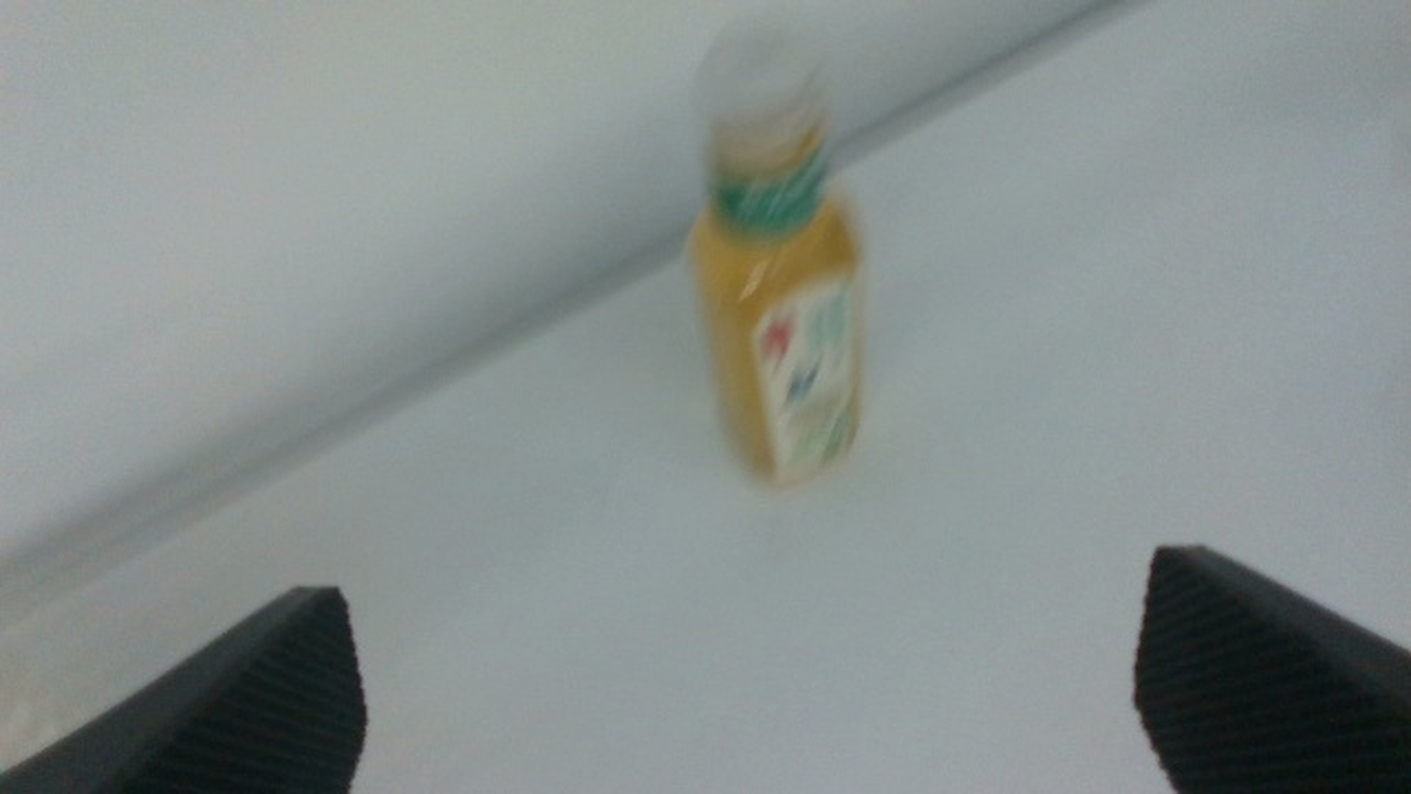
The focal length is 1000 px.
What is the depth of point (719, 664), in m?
0.442
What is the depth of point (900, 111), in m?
0.635
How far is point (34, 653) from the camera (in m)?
0.491
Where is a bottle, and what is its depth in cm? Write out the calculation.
Location: (772, 243)
Edge pixels: (692, 268), (855, 237)
Apparent span = sqrt((855 - 692)^2 + (268 - 237)^2) = 166 px
Real span ≈ 6.3 cm
Distance = focal length * real span / apparent span = 1000 * 6.3 / 166 = 38.0 cm
